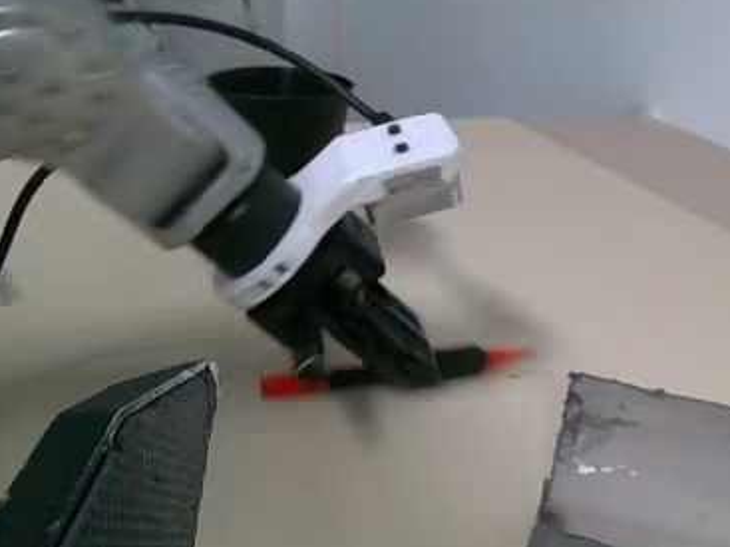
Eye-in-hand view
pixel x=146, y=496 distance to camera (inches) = 3.0
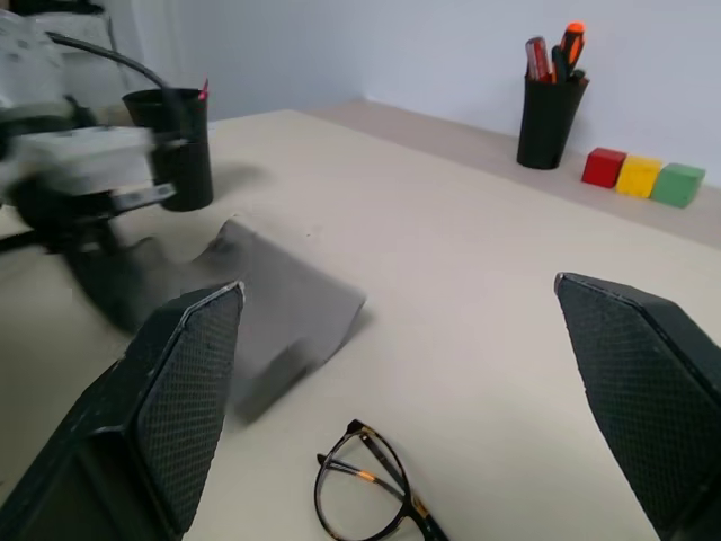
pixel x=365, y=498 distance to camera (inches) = 8.5
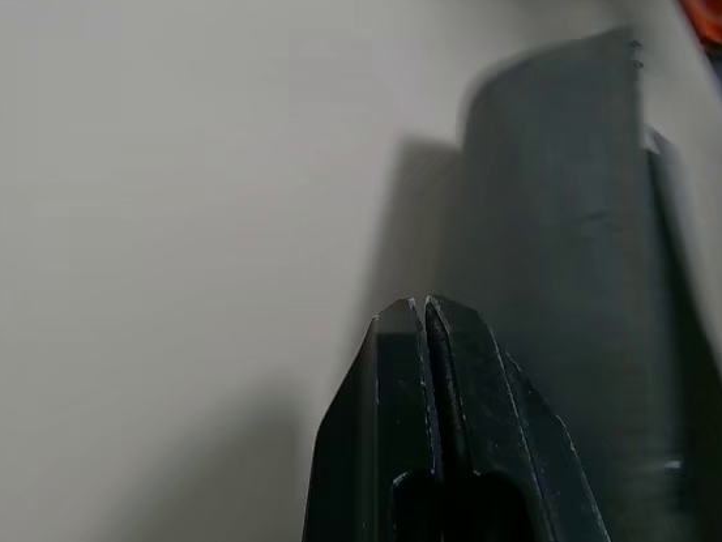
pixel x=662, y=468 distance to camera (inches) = 2.9
